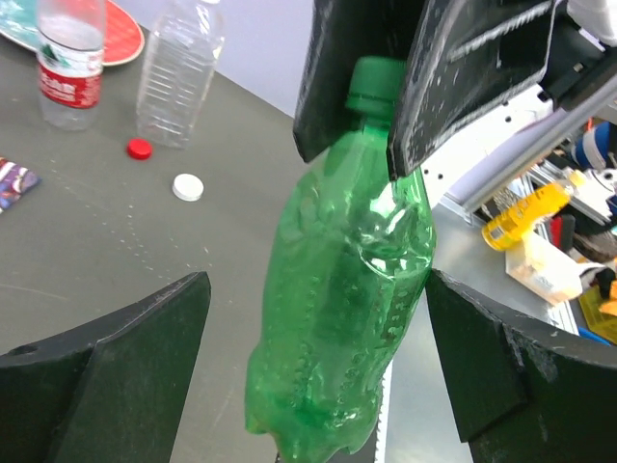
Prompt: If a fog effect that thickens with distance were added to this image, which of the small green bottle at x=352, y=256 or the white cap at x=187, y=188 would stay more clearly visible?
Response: The small green bottle

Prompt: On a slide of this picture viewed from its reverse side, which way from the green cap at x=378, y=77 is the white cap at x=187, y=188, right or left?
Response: Right

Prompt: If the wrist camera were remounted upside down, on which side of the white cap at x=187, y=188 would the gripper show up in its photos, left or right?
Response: Left

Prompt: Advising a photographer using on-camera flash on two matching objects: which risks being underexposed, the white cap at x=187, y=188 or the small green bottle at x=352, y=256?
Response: The white cap

